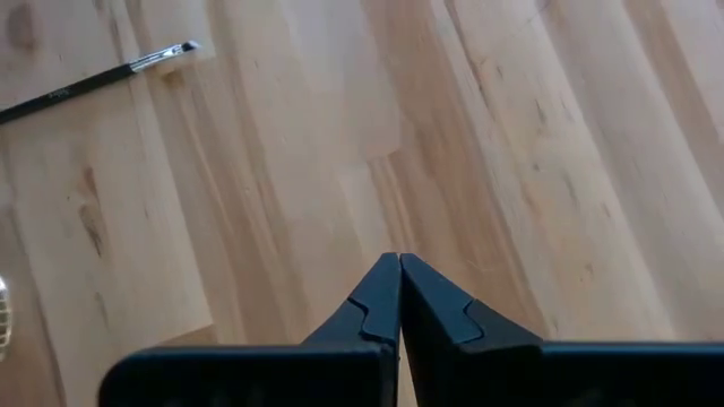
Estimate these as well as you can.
camera depth of pixel (277, 65) (centimeters): 21
line length pixel (277, 65) to pixel (423, 304) (centimeters): 18
pixel (215, 85) observed depth (centimeters): 21
pixel (353, 228) distance from lens (centimeters): 19
nearer the camera, pixel (433, 378) or pixel (96, 273): pixel (433, 378)
depth separation pixel (423, 304) to pixel (651, 198) (centimeters): 11
estimated 3D distance, pixel (433, 378) to pixel (651, 198) (centimeters): 18
